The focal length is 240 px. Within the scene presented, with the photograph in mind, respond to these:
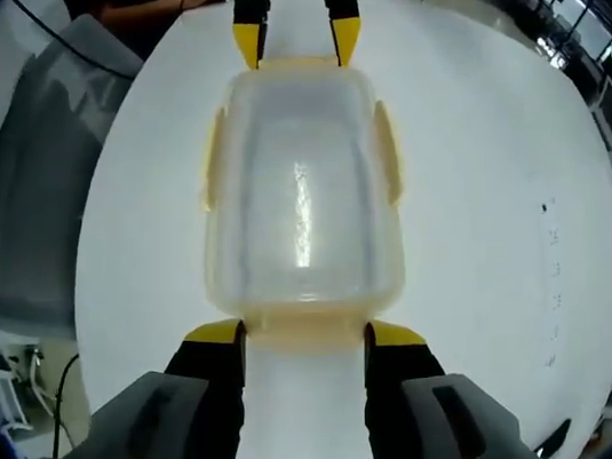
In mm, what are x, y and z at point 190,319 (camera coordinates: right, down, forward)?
(-99, 79, 182)

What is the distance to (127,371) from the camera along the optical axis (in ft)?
0.550

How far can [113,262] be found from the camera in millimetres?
193

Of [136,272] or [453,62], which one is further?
[453,62]

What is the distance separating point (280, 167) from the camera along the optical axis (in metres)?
0.201

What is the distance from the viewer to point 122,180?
0.700 feet

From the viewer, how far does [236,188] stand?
196 millimetres

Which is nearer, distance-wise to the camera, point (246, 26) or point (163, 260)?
point (246, 26)

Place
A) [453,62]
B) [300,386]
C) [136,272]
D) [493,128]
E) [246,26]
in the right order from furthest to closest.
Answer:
[453,62]
[493,128]
[136,272]
[300,386]
[246,26]

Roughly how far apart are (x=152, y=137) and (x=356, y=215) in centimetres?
23.7

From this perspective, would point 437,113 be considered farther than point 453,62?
No

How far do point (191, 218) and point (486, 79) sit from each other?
0.455 metres

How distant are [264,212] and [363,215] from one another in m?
0.080

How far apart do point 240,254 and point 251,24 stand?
179 millimetres

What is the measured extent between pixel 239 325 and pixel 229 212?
11.1 centimetres

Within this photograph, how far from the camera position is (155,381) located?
50mm

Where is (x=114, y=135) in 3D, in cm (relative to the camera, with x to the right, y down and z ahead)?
(-25.2, -12.0, 22.9)

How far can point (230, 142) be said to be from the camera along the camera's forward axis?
20.9 centimetres

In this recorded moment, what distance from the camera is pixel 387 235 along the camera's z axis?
0.194m

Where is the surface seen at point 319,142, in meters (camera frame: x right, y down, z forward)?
(0.013, -0.077, 0.207)

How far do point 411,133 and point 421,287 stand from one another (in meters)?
0.152

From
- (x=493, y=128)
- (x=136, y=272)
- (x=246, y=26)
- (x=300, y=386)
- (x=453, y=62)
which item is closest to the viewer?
(x=246, y=26)

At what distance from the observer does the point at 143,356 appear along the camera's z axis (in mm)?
173
